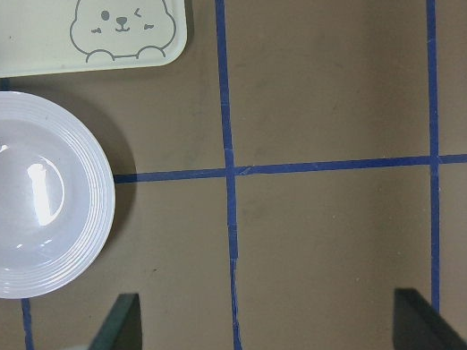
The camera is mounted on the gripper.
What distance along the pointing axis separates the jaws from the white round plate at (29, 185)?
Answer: 30.9 centimeters
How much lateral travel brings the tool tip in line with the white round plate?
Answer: left: 24.4 centimeters
